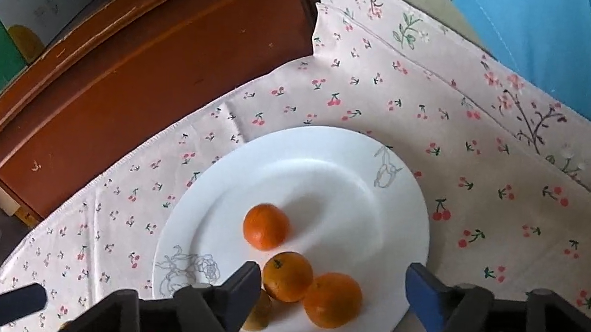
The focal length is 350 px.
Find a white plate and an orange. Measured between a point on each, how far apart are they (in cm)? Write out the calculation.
White plate: at (353, 204), depth ~ 24.5 cm
Orange: at (332, 302), depth ~ 18.0 cm
Offset across the image ~ 5.1 cm
Depth offset = 24.5 - 18.0 = 6.5 cm
Distance = sqrt(offset across the image**2 + depth offset**2) = sqrt(5.1**2 + 6.5**2) = 8.3 cm
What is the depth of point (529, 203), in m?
0.202
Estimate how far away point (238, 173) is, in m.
0.289
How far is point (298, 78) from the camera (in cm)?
35.8
